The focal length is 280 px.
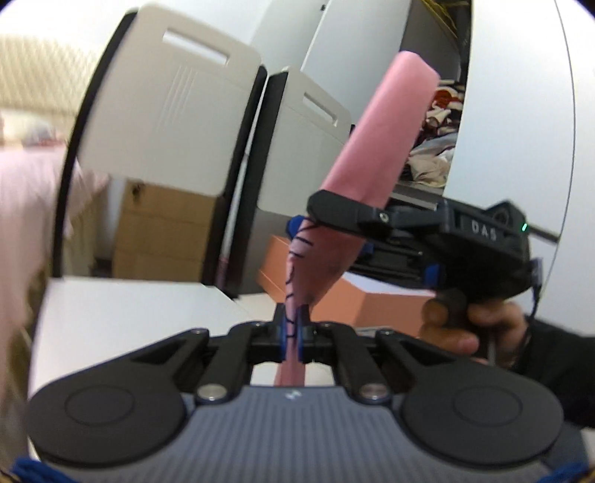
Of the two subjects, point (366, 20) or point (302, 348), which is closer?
point (302, 348)

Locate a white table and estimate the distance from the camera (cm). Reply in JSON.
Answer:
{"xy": [111, 308], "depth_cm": 32.8}

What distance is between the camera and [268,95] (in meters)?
0.498

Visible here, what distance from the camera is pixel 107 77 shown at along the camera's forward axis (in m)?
0.305

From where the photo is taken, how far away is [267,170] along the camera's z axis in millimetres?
530

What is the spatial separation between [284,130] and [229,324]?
396 millimetres

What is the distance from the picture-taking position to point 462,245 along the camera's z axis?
12.3cm

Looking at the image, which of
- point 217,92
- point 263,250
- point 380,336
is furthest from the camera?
point 263,250

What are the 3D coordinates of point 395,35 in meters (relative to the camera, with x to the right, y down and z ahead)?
(0.405, -0.854, 0.804)

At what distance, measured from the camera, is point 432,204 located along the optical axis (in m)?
0.703

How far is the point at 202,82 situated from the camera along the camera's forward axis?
1.392ft

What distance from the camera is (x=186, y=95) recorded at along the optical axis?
0.414m

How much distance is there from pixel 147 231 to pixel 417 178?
2.944ft

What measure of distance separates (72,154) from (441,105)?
126.2 cm

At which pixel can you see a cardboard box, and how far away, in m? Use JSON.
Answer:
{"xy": [160, 230], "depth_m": 0.888}

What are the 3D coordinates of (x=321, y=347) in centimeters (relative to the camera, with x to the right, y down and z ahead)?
(1.0, 3.9, 10.2)

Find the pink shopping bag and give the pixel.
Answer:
(379,123)

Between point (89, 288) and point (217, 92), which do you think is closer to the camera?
point (89, 288)

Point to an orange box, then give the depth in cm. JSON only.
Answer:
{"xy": [372, 301], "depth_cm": 37.9}

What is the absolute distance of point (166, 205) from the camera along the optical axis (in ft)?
2.848

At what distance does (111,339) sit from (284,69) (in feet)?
1.887
